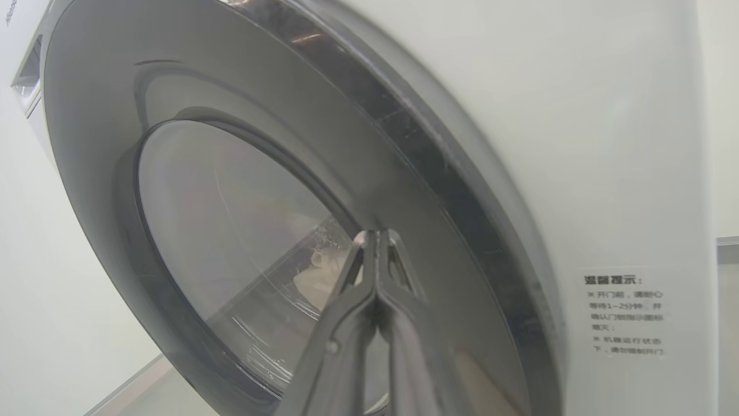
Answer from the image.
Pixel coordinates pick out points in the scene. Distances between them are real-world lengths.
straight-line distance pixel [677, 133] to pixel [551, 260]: 0.072 meters
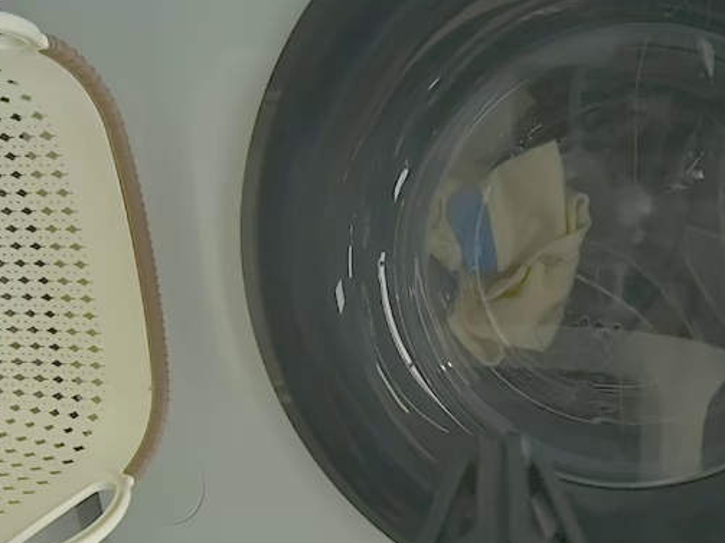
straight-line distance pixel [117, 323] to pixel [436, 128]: 0.269 meters
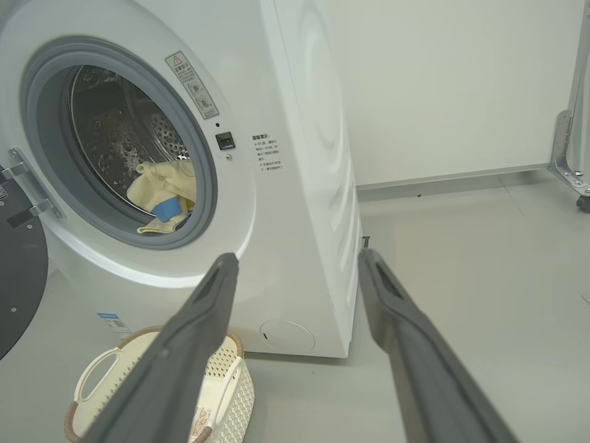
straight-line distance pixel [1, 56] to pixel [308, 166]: 0.466 meters
